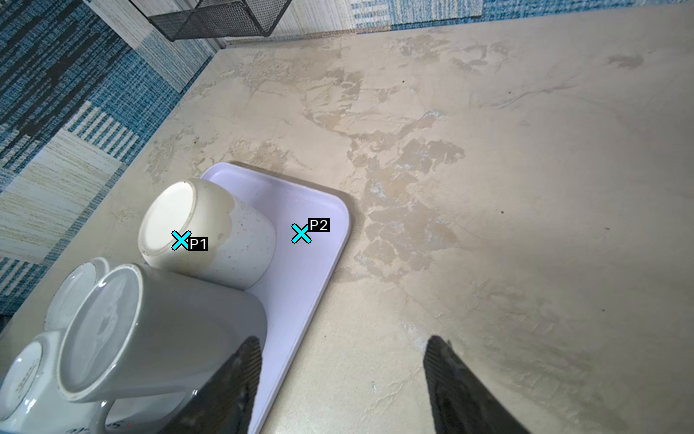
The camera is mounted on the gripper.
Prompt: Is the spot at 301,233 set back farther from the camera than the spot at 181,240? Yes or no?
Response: Yes.

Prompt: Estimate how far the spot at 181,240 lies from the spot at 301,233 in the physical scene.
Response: 11.0 centimetres.

